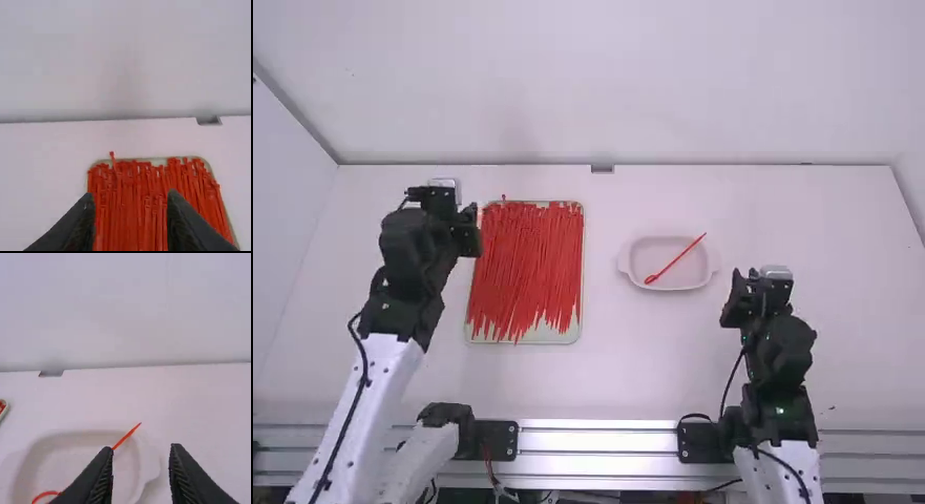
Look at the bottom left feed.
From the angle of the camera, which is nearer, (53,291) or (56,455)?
(56,455)

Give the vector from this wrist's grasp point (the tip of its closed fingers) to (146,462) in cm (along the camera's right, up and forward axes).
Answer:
(2.4, -9.1, 21.0)

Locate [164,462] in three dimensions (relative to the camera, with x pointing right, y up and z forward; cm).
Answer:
(6.6, -14.3, 34.1)

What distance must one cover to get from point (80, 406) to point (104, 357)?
0.580ft

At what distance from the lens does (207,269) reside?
1.475 ft

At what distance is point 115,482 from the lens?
31.9 cm

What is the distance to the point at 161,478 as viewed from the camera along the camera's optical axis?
1.048 feet

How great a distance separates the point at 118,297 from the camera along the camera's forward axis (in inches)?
19.47

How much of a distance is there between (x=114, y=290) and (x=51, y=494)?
0.427 meters

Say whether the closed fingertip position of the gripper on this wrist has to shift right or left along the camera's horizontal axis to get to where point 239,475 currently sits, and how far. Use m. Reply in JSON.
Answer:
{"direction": "right", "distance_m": 0.174}

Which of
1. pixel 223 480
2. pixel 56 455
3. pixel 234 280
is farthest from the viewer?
pixel 234 280

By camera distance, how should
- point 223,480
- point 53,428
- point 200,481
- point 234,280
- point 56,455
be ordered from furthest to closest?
point 234,280
point 53,428
point 56,455
point 223,480
point 200,481

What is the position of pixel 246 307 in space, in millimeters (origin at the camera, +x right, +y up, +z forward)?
(301, 177, 489)

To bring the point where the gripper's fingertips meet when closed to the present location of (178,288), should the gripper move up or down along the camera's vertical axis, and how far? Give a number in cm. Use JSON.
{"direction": "up", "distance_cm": 24.8}

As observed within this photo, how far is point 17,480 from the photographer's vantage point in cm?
30.5

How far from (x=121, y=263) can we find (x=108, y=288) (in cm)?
6.1

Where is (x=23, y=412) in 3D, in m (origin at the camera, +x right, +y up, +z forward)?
(-0.223, -0.075, 0.467)

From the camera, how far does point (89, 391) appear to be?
1.674 feet

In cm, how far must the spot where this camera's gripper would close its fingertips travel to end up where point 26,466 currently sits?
30.0

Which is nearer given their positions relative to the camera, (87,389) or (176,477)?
(176,477)

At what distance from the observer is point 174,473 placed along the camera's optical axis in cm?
9.2

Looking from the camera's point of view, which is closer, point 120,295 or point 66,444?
point 66,444

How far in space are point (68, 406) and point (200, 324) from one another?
384mm

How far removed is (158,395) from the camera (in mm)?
478

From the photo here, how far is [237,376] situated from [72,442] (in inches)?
16.86

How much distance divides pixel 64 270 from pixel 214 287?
34.5 cm

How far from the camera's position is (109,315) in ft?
1.707
